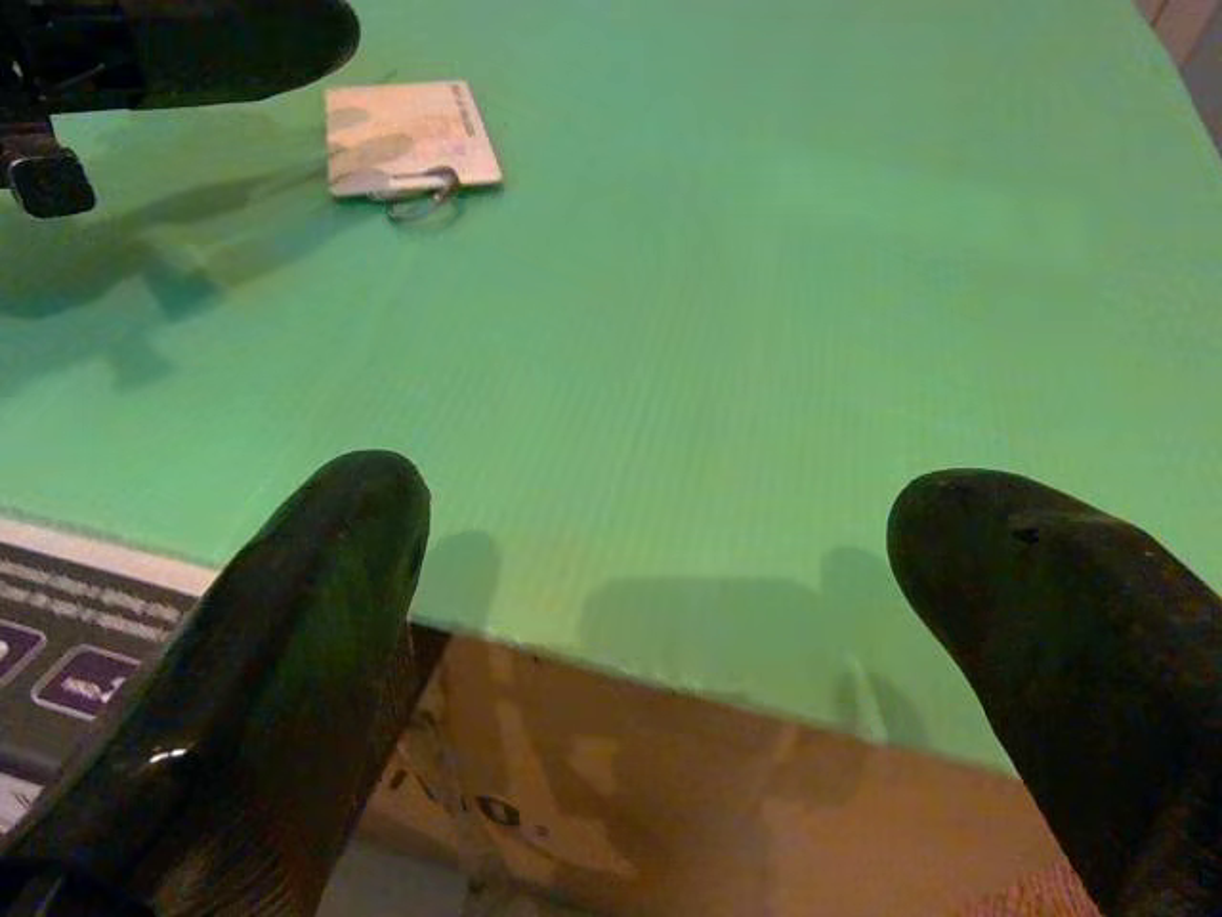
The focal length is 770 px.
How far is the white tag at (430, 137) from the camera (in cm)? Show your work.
Real span ≈ 5.5 cm
Edge pixels: (328, 145), (486, 134)
Span in pixels = √((486 − 328)² + (145 − 134)²) = 158 px
Depth = focal length × real span ÷ span in pixels = 770 × 5.5 ÷ 158 = 26.8 cm
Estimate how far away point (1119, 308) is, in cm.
22.7
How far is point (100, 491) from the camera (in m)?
0.178
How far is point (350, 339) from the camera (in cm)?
21.2
